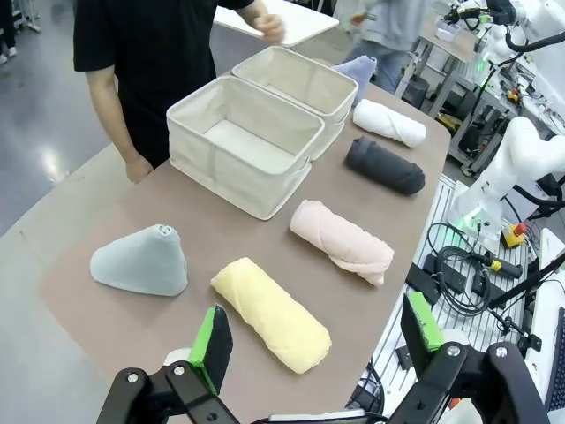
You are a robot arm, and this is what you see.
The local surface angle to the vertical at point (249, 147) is 89°.
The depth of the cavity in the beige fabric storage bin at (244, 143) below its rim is 14 cm.
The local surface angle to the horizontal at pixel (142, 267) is 75°.
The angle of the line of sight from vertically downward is 37°.
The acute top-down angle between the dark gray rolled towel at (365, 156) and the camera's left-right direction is 25°.
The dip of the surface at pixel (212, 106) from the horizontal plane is 87°.
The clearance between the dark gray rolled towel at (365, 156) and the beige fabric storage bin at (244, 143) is 9 cm.
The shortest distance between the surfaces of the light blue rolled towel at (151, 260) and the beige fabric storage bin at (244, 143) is 18 cm.
